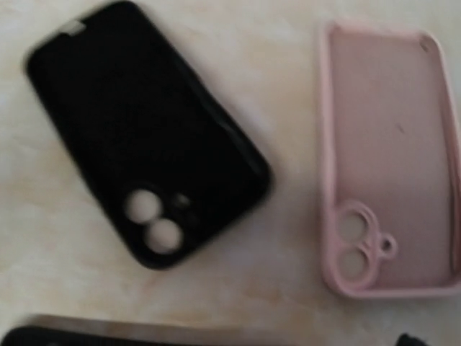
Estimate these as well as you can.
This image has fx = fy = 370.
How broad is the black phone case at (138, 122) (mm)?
76 mm.
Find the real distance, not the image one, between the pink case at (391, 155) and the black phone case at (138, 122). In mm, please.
131 mm.
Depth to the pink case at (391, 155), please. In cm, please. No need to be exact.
18 cm.
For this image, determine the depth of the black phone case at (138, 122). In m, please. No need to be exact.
0.18 m.
